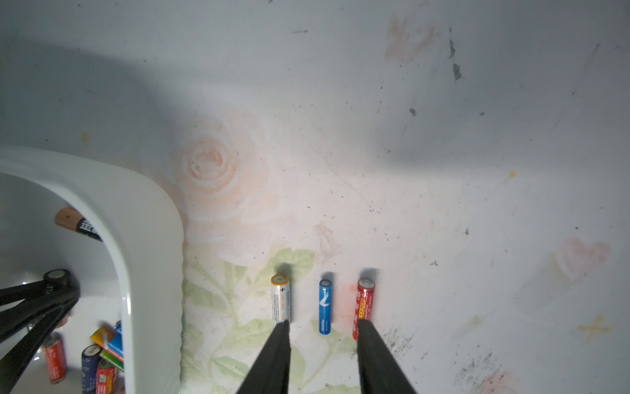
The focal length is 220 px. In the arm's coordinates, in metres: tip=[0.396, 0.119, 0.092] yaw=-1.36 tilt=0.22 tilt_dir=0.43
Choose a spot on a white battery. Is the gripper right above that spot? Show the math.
White battery: pixel (281, 289)
Where the gripper would land: (323, 244)
Offset right in the image: about -0.032 m
Offset up in the image: about -0.030 m
Image right, in the arm's axes = (cos(yaw), sin(yaw)) = (cos(-1.36), sin(-1.36)) = (0.209, -0.978)
Image up, in the arm's axes = (-sin(yaw), cos(yaw)) = (0.978, 0.209)
Move = offset right * image right + offset up * image up = -0.032 * (0.209, -0.978) + (-0.030) * (0.978, 0.209) = (-0.036, 0.025) m
Goal = tip + move = (0.396, 0.119) + (-0.036, 0.025) = (0.360, 0.144) m
Length of the move = sqrt((-0.036)^2 + 0.025^2) = 0.044 m
Lined up (within 0.02 m)? 0.044 >= 0.02, so no
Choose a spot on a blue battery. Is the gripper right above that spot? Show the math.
Blue battery: pixel (325, 283)
Where the gripper would land: (323, 244)
Offset right in the image: about 0.001 m
Offset up in the image: about -0.029 m
Image right, in the arm's axes = (cos(yaw), sin(yaw)) = (cos(-1.36), sin(-1.36)) = (0.209, -0.978)
Image up, in the arm's axes = (-sin(yaw), cos(yaw)) = (0.978, 0.209)
Move = offset right * image right + offset up * image up = 0.001 * (0.209, -0.978) + (-0.029) * (0.978, 0.209) = (-0.028, -0.007) m
Goal = tip + move = (0.396, 0.119) + (-0.028, -0.007) = (0.368, 0.112) m
Length of the move = sqrt((-0.028)^2 + (-0.007)^2) = 0.029 m
Lined up (within 0.02 m)? 0.029 >= 0.02, so no
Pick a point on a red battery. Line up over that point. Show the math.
Red battery: pixel (366, 285)
Where the gripper would land: (323, 244)
Offset right in the image: about 0.034 m
Offset up in the image: about -0.028 m
Image right, in the arm's axes = (cos(yaw), sin(yaw)) = (cos(-1.36), sin(-1.36)) = (0.209, -0.978)
Image up, in the arm's axes = (-sin(yaw), cos(yaw)) = (0.978, 0.209)
Move = offset right * image right + offset up * image up = 0.034 * (0.209, -0.978) + (-0.028) * (0.978, 0.209) = (-0.020, -0.039) m
Goal = tip + move = (0.396, 0.119) + (-0.020, -0.039) = (0.376, 0.080) m
Length of the move = sqrt((-0.020)^2 + (-0.039)^2) = 0.044 m
Lined up to begin with (within 0.02 m)? 0.044 >= 0.02, so no
